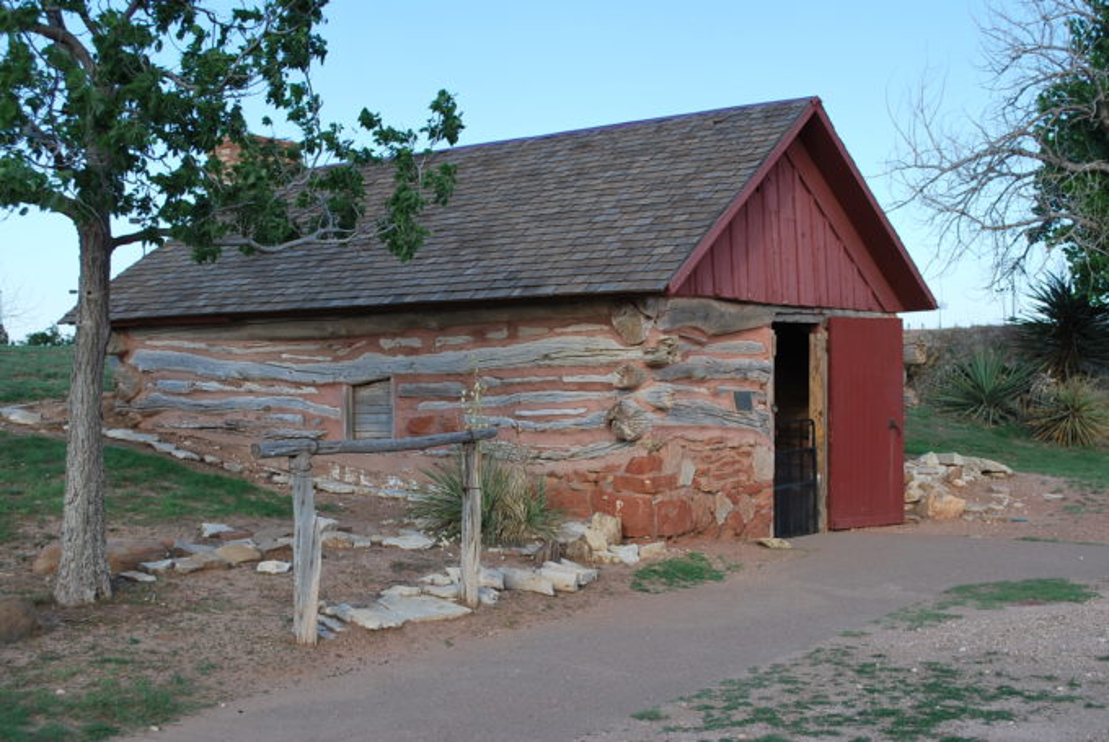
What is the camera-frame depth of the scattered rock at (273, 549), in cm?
1014.1
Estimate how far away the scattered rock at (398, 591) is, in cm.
898.4
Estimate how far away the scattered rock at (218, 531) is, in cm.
1057.0
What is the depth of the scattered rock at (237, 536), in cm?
1050.0
